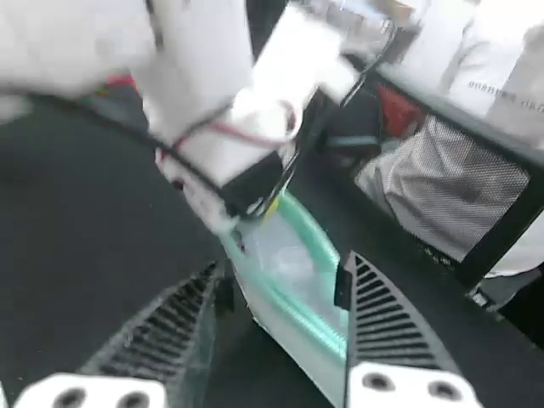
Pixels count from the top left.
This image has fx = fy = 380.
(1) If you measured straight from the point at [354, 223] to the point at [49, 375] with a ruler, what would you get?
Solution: 36.1 centimetres
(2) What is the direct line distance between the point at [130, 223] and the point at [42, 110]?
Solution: 22.1 centimetres
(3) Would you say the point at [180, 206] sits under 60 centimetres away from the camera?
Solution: yep
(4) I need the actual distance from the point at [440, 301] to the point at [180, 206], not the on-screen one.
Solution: 31.3 centimetres
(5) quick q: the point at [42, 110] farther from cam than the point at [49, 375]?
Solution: yep
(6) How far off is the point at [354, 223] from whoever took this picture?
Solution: 49.9 centimetres
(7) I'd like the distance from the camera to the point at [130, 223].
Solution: 39.9 centimetres
